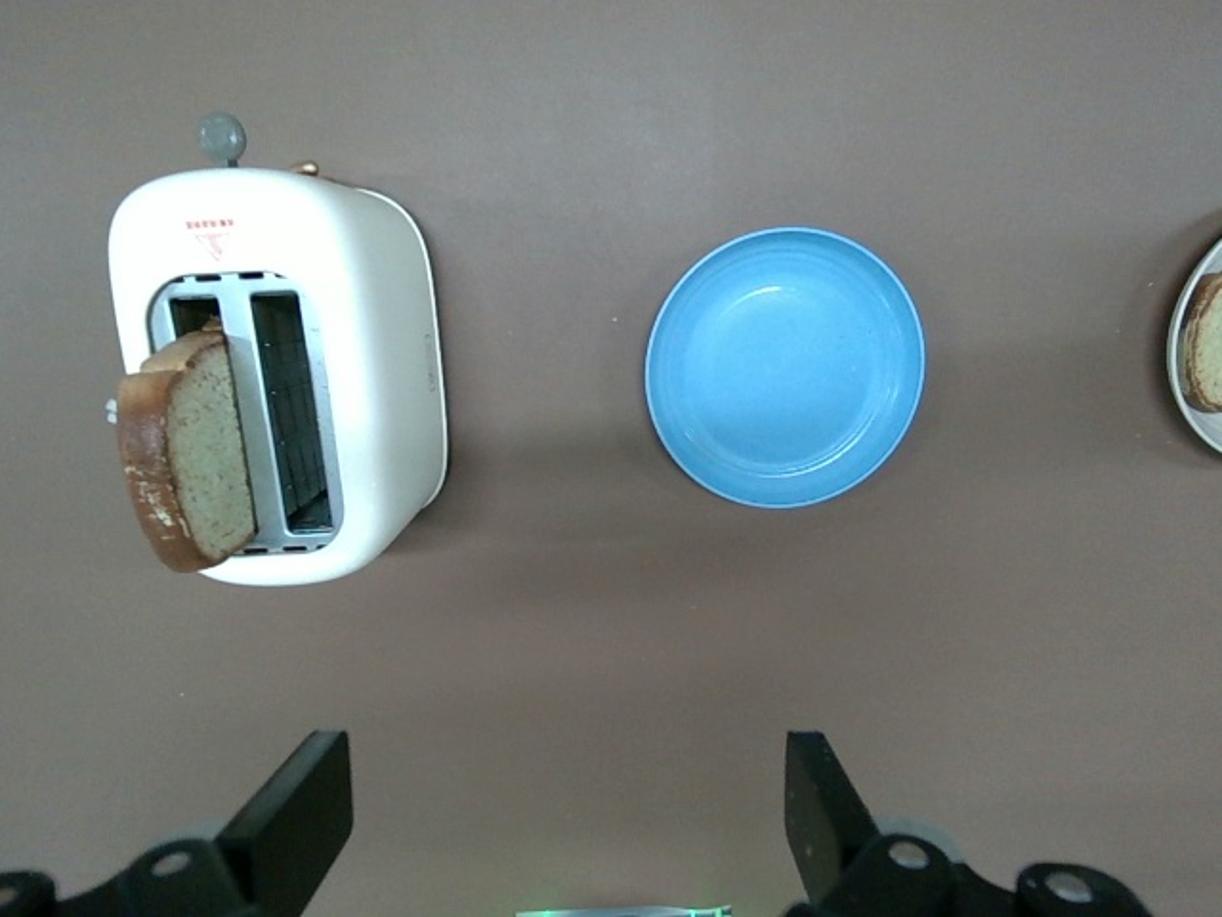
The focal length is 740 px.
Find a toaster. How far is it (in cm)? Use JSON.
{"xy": [308, 266], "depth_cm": 36.8}
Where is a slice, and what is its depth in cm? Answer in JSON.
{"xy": [180, 430], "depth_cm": 33.0}
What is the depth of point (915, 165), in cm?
51.0
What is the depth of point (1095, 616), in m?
0.595
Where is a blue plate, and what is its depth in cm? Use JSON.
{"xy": [787, 344], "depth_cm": 53.5}
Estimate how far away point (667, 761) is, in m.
0.624
